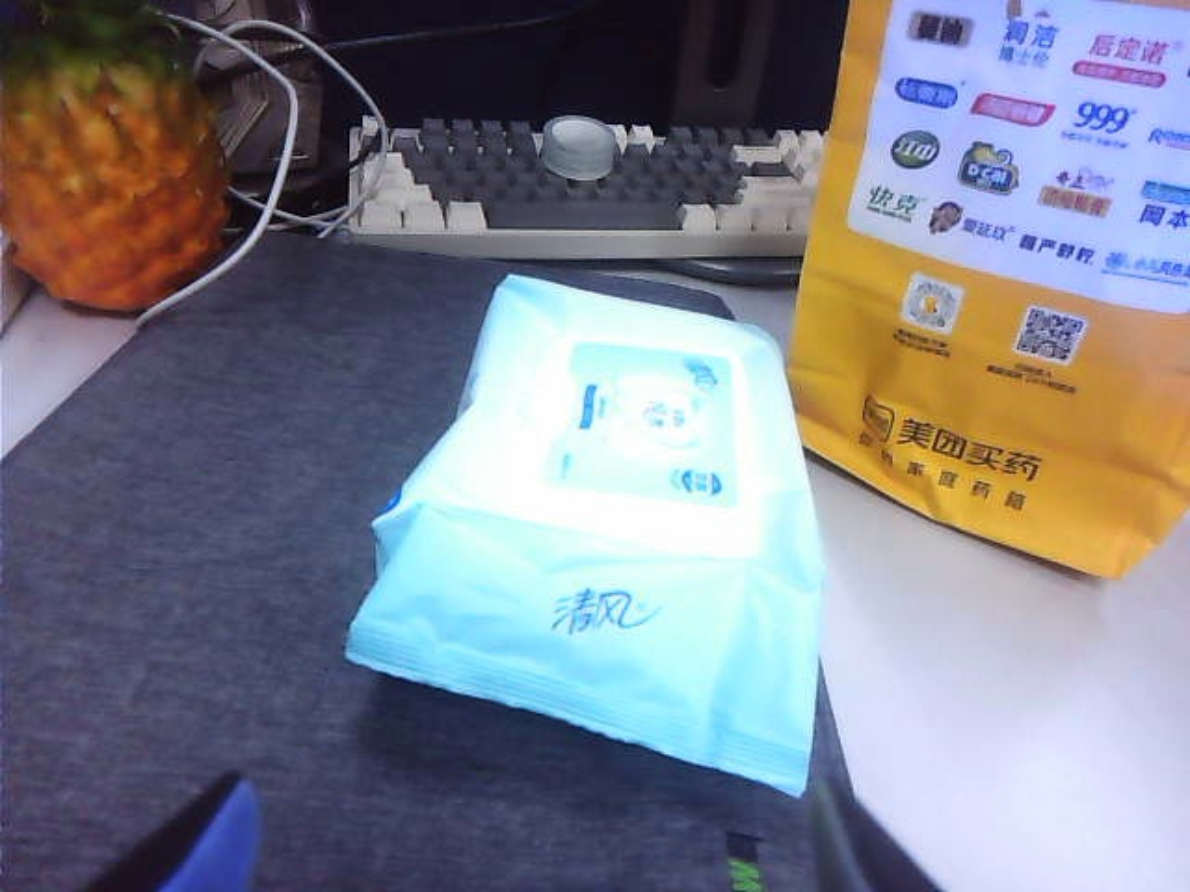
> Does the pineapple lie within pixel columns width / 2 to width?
no
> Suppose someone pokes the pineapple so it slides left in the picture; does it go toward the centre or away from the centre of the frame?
away from the centre
